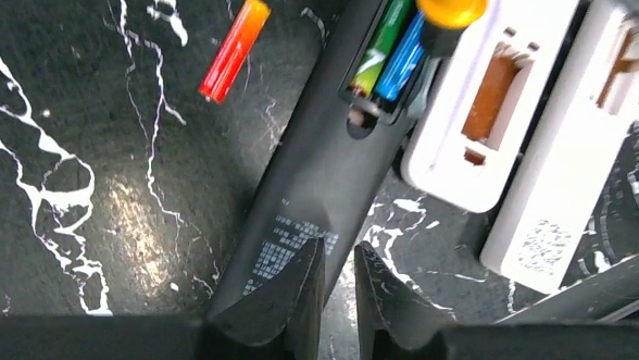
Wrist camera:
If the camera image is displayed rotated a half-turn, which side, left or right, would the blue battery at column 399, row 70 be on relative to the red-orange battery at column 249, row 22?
Left.

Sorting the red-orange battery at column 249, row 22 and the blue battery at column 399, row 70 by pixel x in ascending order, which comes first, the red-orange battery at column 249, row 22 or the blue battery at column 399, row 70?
The red-orange battery.

